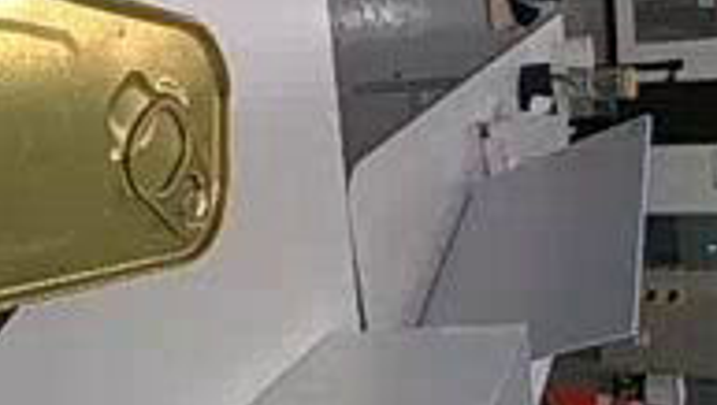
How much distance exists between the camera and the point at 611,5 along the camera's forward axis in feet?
33.080

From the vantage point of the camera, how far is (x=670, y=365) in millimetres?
7911

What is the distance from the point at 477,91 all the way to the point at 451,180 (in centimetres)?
18.5

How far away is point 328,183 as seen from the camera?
38.0 centimetres

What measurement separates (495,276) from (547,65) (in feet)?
2.706

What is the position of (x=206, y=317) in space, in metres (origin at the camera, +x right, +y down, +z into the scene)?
(-0.054, 0.040, 0.289)

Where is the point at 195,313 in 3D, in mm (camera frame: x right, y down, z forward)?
(-57, 38, 283)

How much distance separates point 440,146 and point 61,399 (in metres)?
0.731

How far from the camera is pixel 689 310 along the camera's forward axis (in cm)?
770.0

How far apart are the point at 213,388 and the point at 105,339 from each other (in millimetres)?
64

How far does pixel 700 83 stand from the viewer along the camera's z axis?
9.921m

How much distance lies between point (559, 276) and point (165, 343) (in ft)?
1.831

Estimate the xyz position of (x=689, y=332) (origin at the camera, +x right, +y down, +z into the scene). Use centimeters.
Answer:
(314.3, 122.8, 775.5)

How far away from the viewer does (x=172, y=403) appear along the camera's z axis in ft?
0.892

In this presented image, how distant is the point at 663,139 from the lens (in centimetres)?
1027.7

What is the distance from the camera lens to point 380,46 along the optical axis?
302.7 centimetres

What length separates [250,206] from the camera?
0.315m
